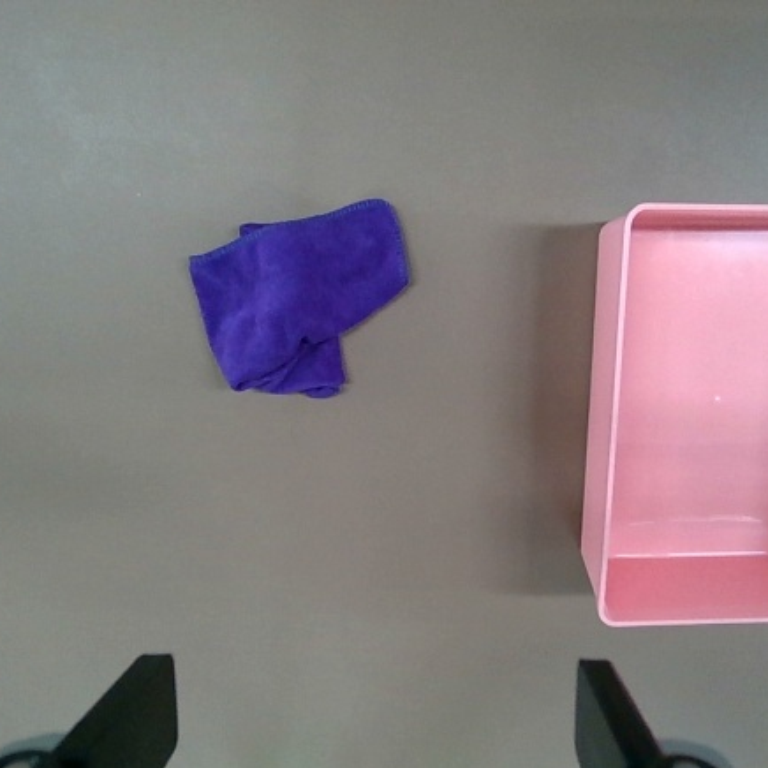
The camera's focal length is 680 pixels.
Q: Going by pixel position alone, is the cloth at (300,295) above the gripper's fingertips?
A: Yes.
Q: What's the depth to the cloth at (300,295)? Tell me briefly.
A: I'd estimate 54.7 cm.
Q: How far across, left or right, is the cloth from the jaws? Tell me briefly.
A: Around 8.9 cm to the left.
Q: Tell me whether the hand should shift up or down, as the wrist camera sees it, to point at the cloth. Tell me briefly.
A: Go up to aim at the cloth.
